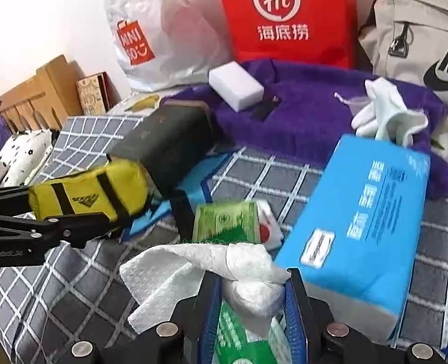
What's the z-distance of the green wipes packet at (246,350) from the camera?
(A) 9 centimetres (B) 17 centimetres
B
How far back from the lens is the purple towel at (310,108)?
(A) 39 centimetres (B) 85 centimetres
A
Distance of the white sponge at (235,83) from the lens?
(A) 42 centimetres (B) 171 centimetres (C) 20 centimetres (D) 84 centimetres
A
Depth of the crumpled white paper towel at (228,273) from the viewer?
(A) 21 centimetres (B) 11 centimetres
B
I'm checking: the blue tissue pack at (356,232) further than 36 centimetres from the camera?
(A) No (B) Yes
A
Where along the depth axis is pixel (335,243), counting from the camera?
(A) 33 centimetres (B) 16 centimetres (C) 136 centimetres (D) 67 centimetres
B
Which lies at a shorter distance from the camera: the pouch at (91,193) or pixel (271,94)?
(A) pixel (271,94) (B) the pouch at (91,193)
B
